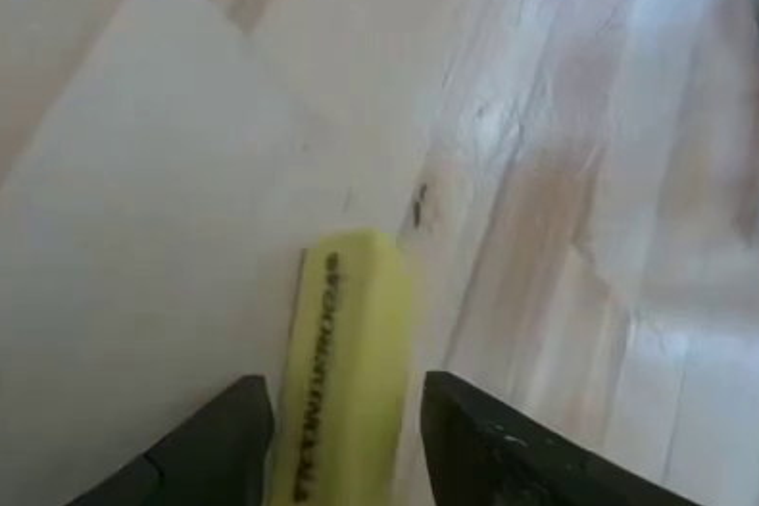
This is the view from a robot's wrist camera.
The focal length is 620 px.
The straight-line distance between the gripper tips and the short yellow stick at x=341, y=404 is 0.5 centimeters.
